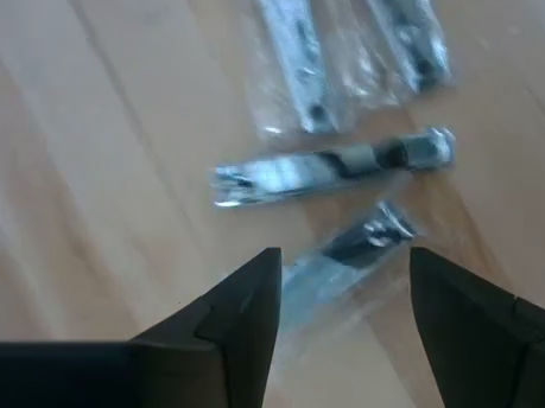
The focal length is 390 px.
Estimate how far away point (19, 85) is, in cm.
16.3
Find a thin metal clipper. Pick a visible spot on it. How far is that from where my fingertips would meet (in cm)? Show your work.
Where the fingertips would meet: pixel (351, 265), depth ≈ 11.0 cm
Thin metal clipper: pixel (283, 177), depth ≈ 12.6 cm
Ahead = object depth − fingertip depth = 12.6 − 11.0 = 1.6 cm
Right of the fingertips ≈ -2.1 cm
Down from the fingertips ≈ -2.6 cm
Total distance = √(ahead² + right² + down²) = √(1.6² + (-2.1)² + (-2.6)²) = 3.7 cm
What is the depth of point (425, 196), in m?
0.121
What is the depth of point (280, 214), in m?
0.135
